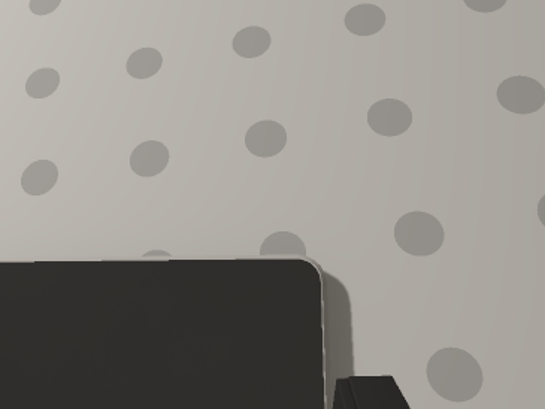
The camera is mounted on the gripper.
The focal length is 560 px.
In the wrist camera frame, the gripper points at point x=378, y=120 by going up.
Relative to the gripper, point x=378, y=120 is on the right.
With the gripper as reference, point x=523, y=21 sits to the right.
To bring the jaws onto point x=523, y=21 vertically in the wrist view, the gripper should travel 4.8 centimetres up.
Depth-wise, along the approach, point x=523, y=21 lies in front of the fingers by 13.9 centimetres.
